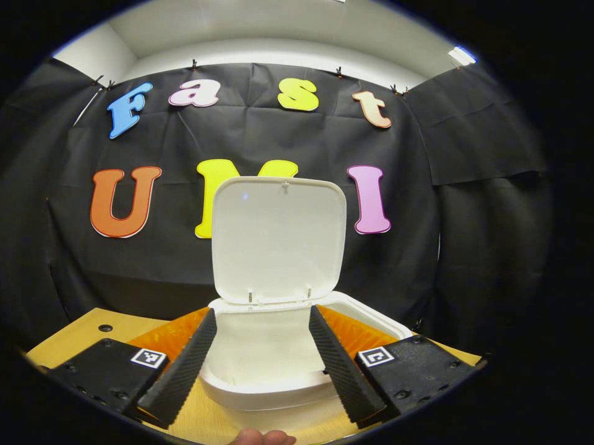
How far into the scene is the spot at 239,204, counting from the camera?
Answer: 229 mm
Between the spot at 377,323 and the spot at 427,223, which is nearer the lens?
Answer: the spot at 377,323
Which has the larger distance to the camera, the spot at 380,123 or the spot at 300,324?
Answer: the spot at 380,123
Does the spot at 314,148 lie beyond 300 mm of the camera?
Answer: yes
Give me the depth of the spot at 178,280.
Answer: 509 mm
